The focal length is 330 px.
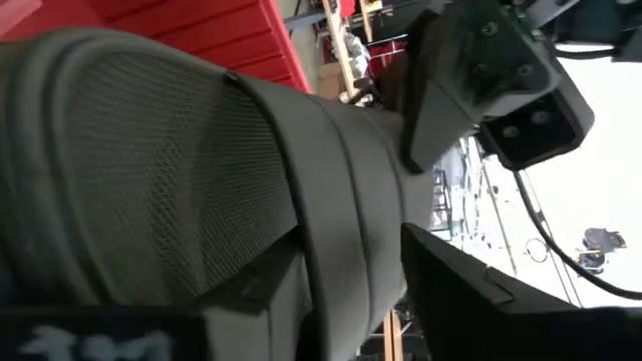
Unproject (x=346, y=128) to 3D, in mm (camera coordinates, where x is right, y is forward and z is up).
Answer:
(9, 117, 19)

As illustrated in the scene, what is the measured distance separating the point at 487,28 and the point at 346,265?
111mm

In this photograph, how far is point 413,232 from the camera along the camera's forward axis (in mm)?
96

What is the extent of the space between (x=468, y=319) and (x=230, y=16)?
389 mm

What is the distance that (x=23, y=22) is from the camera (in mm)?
292

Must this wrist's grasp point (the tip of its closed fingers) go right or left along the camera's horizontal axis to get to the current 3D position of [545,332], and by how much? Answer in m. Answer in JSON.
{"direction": "right", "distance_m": 0.021}

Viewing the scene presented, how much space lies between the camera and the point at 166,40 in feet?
1.283

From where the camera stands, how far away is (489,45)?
5.24 inches

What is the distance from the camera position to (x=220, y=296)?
0.060m

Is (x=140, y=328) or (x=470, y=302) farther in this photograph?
(x=470, y=302)

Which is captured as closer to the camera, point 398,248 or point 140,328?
point 140,328

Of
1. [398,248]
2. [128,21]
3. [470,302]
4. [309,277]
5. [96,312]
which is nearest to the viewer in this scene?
[96,312]

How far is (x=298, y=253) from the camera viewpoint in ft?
0.278

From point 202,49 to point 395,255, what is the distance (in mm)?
378

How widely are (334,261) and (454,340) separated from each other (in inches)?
1.50

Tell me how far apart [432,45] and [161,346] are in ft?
0.456

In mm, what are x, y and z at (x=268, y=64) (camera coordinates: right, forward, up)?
(-68, 410, 149)

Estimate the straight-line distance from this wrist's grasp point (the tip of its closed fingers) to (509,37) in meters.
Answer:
0.105

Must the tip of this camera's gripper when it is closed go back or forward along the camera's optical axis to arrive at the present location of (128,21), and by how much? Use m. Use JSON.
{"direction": "forward", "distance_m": 0.264}

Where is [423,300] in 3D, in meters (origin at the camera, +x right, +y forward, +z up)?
(0.027, 0.086, -0.032)

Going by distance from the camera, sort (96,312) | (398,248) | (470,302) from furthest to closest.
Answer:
(398,248)
(470,302)
(96,312)

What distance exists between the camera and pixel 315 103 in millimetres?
115

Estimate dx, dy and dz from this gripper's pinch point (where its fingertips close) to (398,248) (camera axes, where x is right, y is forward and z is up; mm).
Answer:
(20, 19, -8)

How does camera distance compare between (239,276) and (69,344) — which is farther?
(239,276)

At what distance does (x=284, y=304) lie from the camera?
0.228 feet

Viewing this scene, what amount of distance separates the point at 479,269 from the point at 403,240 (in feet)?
0.105

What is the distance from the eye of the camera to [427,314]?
84mm
